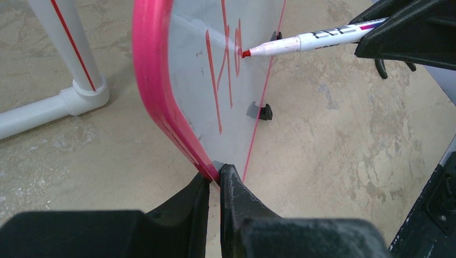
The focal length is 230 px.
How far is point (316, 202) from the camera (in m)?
0.368
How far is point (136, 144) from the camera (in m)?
0.302
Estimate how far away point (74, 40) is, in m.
0.187
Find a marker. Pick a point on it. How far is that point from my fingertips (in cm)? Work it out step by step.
Where the fingertips would meet: pixel (219, 169), depth ≈ 14.8 cm
Marker: pixel (346, 34), depth ≈ 13.2 cm
Ahead = object depth − fingertip depth = 13.2 − 14.8 = -1.6 cm
Right of the fingertips ≈ 7.4 cm
Down from the fingertips ≈ -8.0 cm
Total distance = √(ahead² + right² + down²) = √((-1.6)² + 7.4² + (-8.0)²) = 11.0 cm
